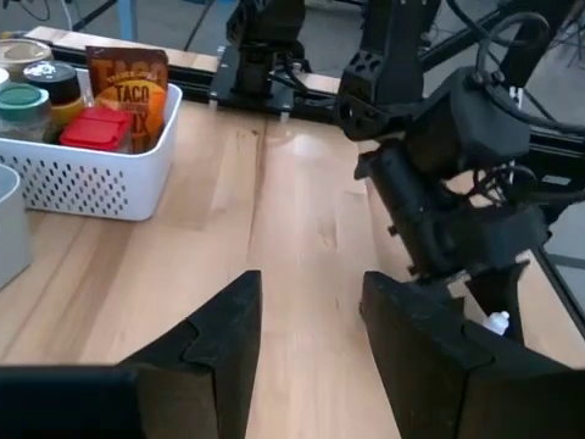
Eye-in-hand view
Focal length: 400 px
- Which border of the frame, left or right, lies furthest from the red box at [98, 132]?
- right
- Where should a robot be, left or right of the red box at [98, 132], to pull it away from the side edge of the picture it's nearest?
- right
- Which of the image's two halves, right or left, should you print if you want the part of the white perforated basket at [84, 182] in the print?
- left
